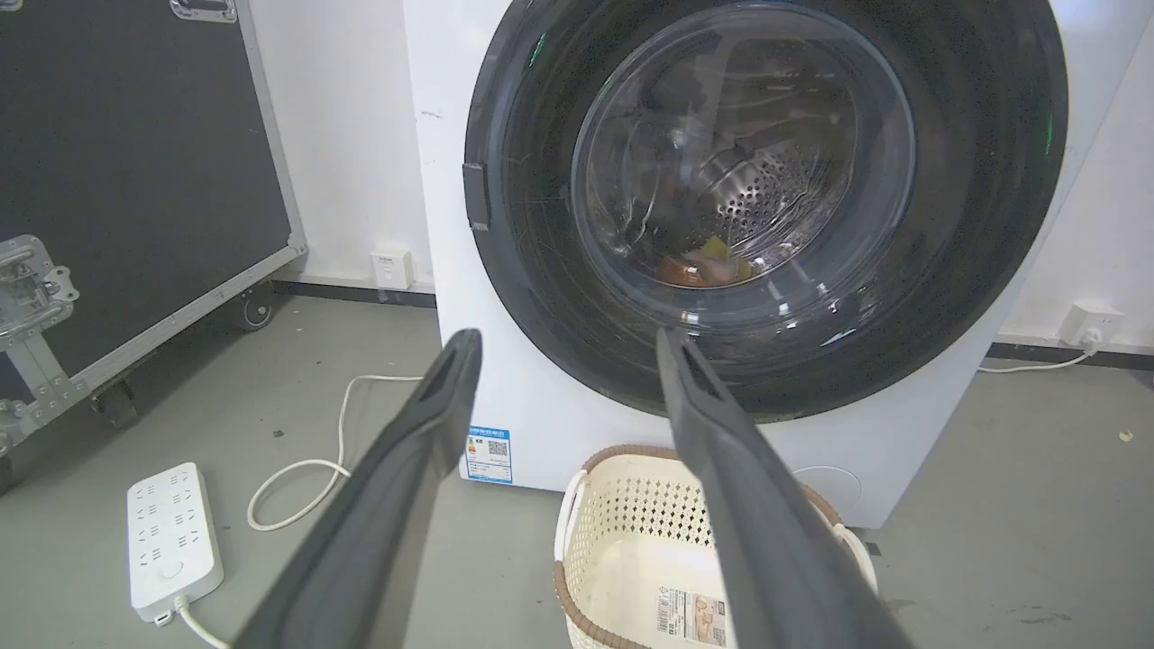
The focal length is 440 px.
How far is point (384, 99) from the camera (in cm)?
96.2
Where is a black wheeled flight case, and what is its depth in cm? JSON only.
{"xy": [135, 179], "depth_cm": 72.0}
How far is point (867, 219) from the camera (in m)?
0.423
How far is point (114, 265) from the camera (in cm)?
69.7
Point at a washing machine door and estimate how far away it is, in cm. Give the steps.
Pixel: (983, 225)
Edges: (469, 211), (1046, 211)
Size in the image = 1046 − 469 = 577 px
Actual size ≈ 48.9 cm
Distance from the camera = focal length × actual size / size in the image = 440 × 48.9 / 577 = 37.3 cm
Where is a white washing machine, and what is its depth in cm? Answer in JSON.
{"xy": [542, 423], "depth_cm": 59.0}
